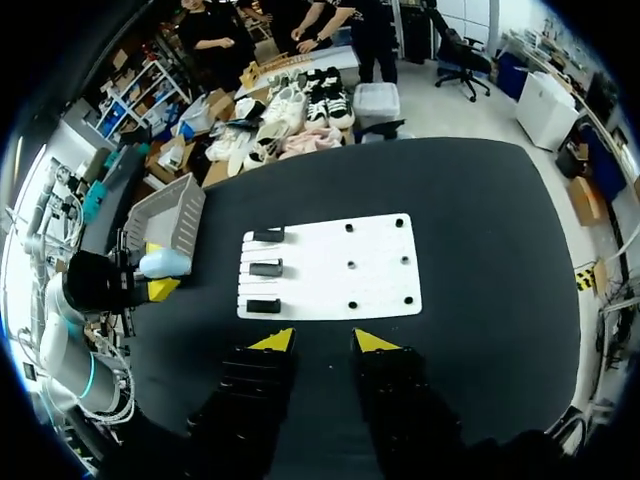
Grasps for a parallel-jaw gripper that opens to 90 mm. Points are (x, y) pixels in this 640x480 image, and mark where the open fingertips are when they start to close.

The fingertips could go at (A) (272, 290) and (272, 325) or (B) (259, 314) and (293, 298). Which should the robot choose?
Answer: A

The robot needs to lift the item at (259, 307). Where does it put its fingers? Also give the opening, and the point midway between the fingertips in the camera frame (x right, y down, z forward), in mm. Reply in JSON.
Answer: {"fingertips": [[268, 295], [268, 319]], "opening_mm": 39, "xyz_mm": [-89, 90, 322]}

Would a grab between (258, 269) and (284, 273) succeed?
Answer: No

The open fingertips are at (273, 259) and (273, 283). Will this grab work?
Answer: Yes

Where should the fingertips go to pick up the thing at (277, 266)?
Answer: [[271, 283], [272, 259]]

